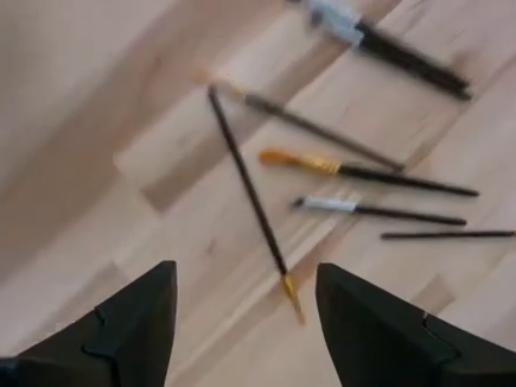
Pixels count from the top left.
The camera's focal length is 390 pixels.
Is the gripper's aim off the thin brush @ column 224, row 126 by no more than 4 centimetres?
yes
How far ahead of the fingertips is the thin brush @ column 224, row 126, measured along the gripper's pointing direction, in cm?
The thin brush @ column 224, row 126: 14.3 centimetres.
